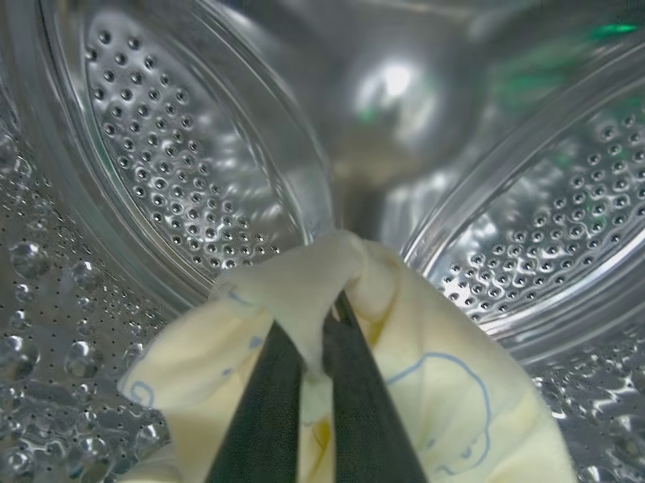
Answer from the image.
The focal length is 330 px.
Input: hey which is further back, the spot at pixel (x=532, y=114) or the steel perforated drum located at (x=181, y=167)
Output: The steel perforated drum located at (x=181, y=167)
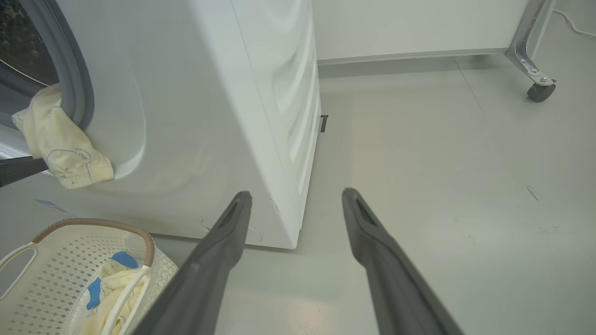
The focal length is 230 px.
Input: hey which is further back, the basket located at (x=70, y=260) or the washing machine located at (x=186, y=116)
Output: The basket
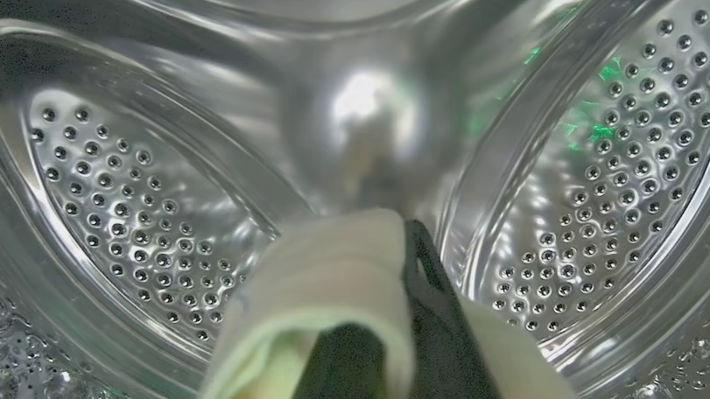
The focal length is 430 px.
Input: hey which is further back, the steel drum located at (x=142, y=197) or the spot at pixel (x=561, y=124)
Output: The steel drum located at (x=142, y=197)
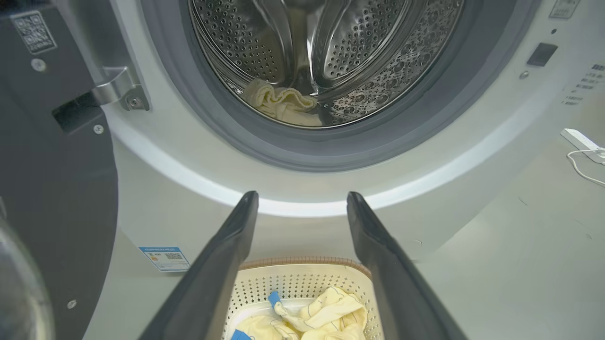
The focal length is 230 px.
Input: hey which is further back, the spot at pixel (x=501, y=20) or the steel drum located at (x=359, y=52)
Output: The steel drum located at (x=359, y=52)
